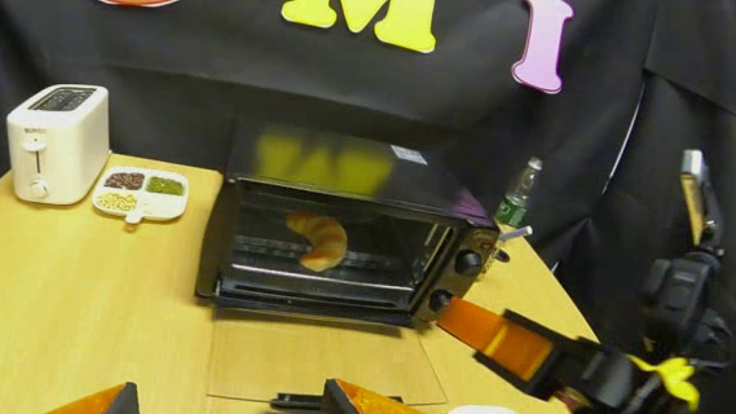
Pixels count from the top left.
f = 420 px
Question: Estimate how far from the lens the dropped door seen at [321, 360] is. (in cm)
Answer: Depth: 43.3 cm.

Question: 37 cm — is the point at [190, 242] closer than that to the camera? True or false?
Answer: False

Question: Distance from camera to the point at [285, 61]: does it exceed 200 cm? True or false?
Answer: False

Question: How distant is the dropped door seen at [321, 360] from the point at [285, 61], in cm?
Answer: It's about 64.7 cm.

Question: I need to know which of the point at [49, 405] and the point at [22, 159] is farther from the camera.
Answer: The point at [22, 159] is the more distant one.

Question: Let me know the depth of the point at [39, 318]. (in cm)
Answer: About 31.9 cm from the camera.

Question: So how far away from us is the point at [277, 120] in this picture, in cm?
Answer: Depth: 83.0 cm.

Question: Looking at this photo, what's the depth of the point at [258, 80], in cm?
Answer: Roughly 78.3 cm.

